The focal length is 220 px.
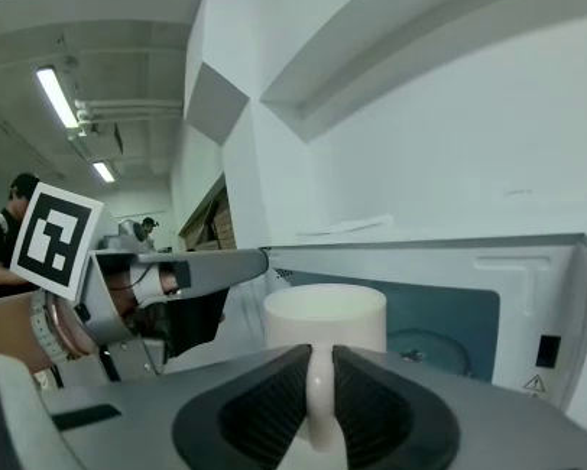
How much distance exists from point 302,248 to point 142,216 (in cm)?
560.9

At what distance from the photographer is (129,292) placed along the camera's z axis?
0.135 meters

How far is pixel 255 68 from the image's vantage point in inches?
26.08

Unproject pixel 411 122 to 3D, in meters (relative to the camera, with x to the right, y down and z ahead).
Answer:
(0.262, -0.263, 0.422)

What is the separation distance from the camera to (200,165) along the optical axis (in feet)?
5.865

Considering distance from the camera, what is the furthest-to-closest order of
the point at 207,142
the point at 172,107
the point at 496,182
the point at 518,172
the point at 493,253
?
1. the point at 172,107
2. the point at 207,142
3. the point at 496,182
4. the point at 518,172
5. the point at 493,253

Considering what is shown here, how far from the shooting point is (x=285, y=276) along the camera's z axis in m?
0.336

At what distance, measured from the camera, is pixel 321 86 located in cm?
63.5

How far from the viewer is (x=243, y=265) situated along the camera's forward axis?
182mm

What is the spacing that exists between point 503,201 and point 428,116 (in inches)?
9.48

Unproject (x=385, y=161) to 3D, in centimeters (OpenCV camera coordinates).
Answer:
(22.7, -18.9, 50.2)

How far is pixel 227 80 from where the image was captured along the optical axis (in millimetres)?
627

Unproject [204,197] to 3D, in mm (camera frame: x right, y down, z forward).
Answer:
(-755, -316, 1812)

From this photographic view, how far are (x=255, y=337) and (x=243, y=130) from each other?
686 millimetres

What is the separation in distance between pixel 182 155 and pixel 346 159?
2.754 m

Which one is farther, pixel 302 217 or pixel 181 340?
pixel 302 217

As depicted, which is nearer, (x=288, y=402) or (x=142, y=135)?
(x=288, y=402)

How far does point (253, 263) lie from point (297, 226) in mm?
531

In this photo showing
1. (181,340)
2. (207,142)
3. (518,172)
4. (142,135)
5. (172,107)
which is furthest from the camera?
(142,135)

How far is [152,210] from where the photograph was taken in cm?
476.1

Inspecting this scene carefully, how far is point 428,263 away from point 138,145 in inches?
186.07

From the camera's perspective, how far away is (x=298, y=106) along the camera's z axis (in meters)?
0.739
